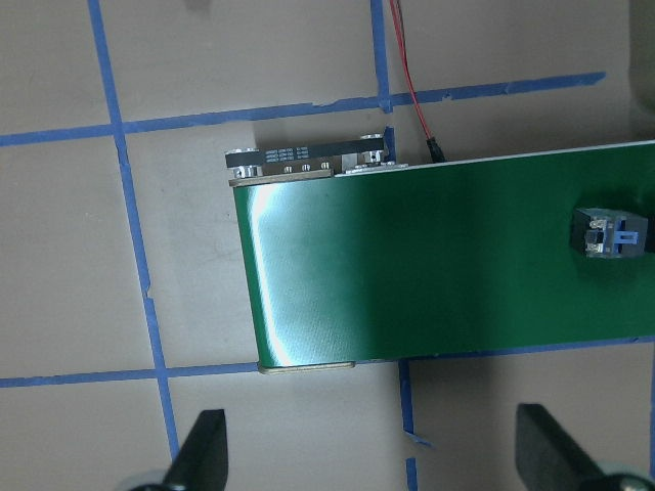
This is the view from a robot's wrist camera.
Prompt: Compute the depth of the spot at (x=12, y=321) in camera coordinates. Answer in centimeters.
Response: 46.9 cm

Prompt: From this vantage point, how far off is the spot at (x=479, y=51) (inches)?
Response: 15.7 in

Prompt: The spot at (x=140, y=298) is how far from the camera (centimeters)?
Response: 45.7 cm

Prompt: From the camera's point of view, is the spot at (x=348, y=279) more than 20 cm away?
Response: yes

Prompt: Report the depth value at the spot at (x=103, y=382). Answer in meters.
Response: 0.478 m

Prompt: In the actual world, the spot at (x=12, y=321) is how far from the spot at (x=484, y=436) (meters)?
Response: 0.481 m

